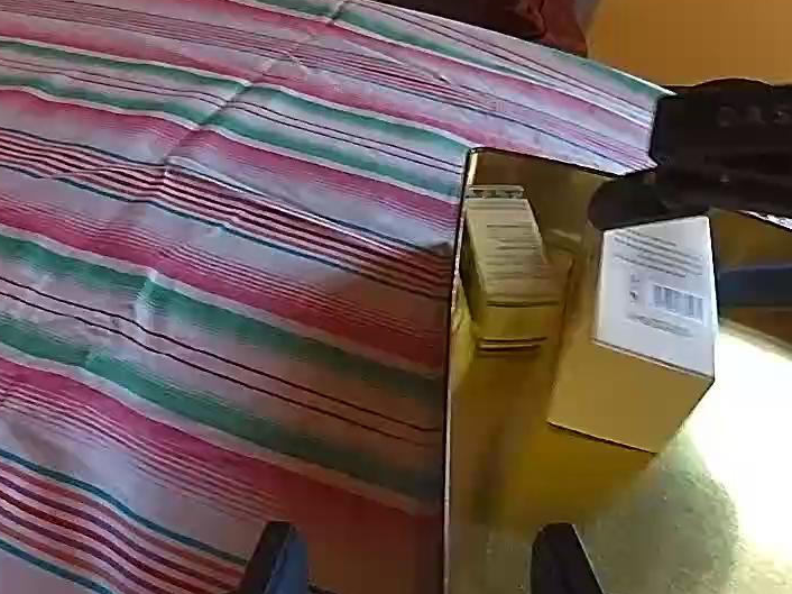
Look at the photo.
The smaller box located at <513, 275> doesn't move. Which way, right or left, does the cream box located at <642, 337> need to travel in the image to reach it? left
Is a gripper opening of 2 cm too small to fit around the smaller box located at <513, 275>? yes
